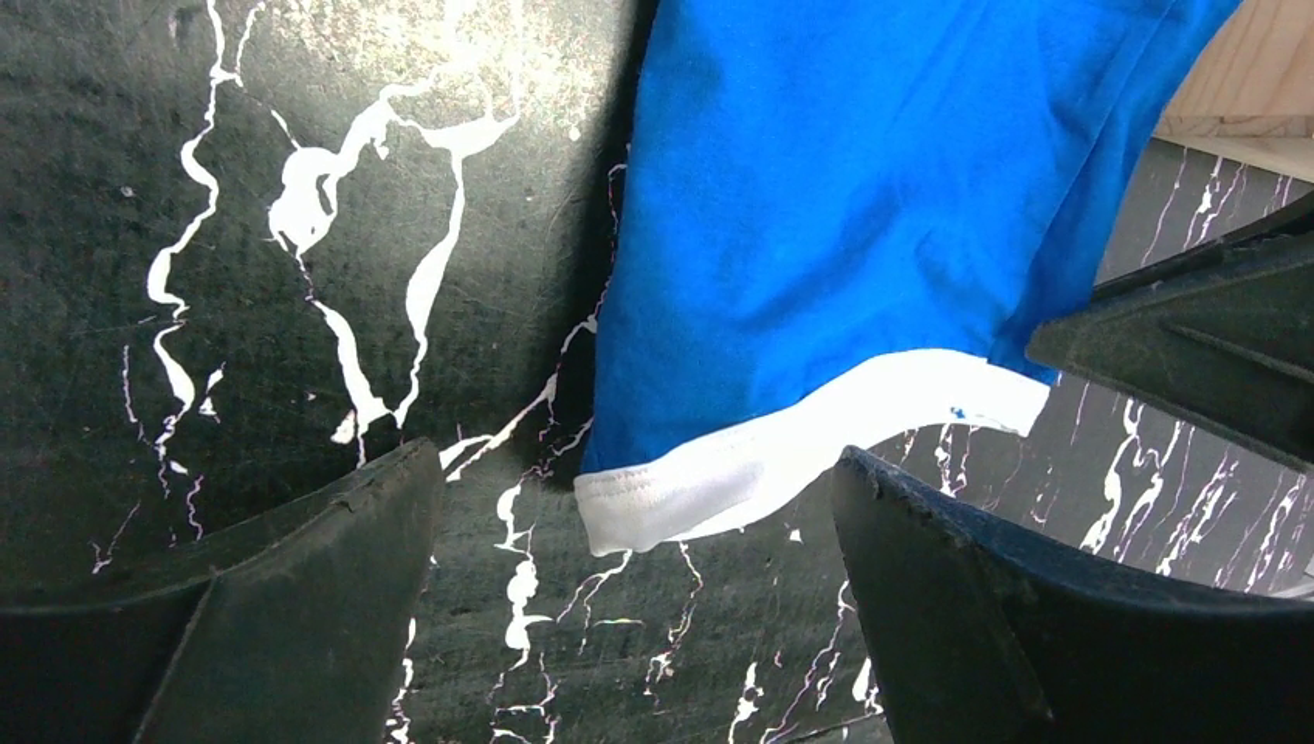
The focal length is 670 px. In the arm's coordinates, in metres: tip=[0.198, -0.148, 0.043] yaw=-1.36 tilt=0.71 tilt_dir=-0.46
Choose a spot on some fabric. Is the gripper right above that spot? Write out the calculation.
Fabric: at (887, 148)
Going straight down, the gripper lands at: (621, 447)
Gap right in the picture ≈ 0.082 m
Gap up in the picture ≈ 0.065 m
Picture right, in the arm's axes = (cos(yaw), sin(yaw)) = (cos(-1.36), sin(-1.36)) = (0.209, -0.978)
Picture up, in the arm's axes = (-sin(yaw), cos(yaw)) = (0.978, 0.209)
Move = gap right · picture right + gap up · picture up = 0.082 · (0.209, -0.978) + 0.065 · (0.978, 0.209) = (0.081, -0.067) m
Goal = tip + move = (0.198, -0.148) + (0.081, -0.067) = (0.279, -0.215) m
Length of the move = √(0.081² + (-0.067)²) = 0.105 m
Lined up (within 0.02 m)? 0.105 ≥ 0.02, so no
